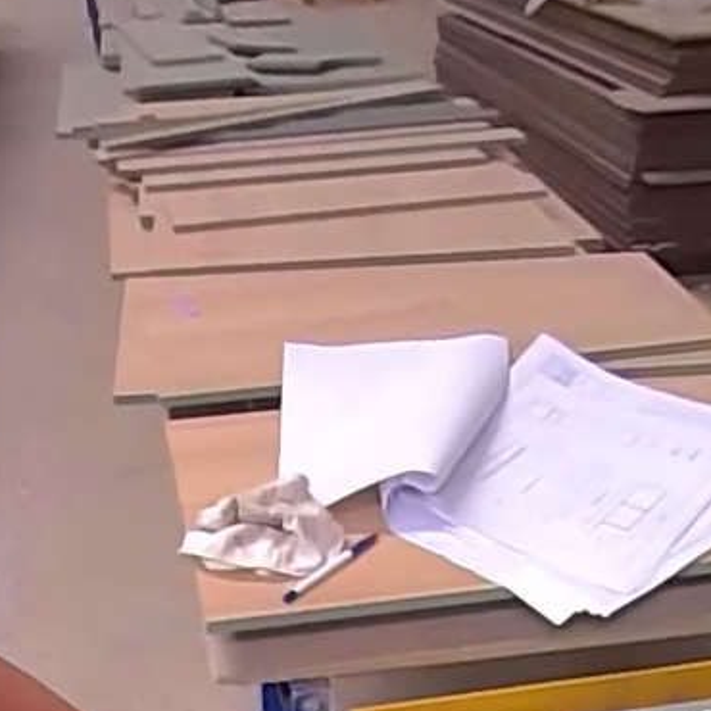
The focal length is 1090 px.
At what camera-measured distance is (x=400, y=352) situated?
153.8 cm

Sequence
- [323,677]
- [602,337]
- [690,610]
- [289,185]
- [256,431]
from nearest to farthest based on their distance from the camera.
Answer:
[323,677]
[690,610]
[256,431]
[602,337]
[289,185]

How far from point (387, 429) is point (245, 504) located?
451mm

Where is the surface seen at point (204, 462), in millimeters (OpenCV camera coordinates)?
(-176, 124, 1264)

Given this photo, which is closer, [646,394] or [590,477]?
[590,477]

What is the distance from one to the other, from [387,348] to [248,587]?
0.562 m

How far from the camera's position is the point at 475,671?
3.463 feet

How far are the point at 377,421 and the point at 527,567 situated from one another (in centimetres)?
44.6

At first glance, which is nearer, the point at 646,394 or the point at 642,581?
the point at 642,581

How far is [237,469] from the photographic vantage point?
1259mm

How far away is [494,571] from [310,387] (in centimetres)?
50.1

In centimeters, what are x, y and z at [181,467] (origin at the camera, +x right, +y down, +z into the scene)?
(-20.2, 13.0, 125.3)

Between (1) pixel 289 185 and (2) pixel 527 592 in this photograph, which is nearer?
(2) pixel 527 592

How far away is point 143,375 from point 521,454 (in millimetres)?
519

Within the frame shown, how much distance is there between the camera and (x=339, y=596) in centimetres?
107.6

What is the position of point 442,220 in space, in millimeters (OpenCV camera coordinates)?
(160, -246, 2135)

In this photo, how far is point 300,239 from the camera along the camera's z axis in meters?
2.044

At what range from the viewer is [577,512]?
3.802ft

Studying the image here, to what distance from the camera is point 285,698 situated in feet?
3.470

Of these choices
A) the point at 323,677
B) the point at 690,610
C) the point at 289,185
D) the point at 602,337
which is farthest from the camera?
the point at 289,185

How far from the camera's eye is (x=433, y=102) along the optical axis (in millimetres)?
2652

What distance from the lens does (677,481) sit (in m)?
1.259

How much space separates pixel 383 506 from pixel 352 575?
0.314ft
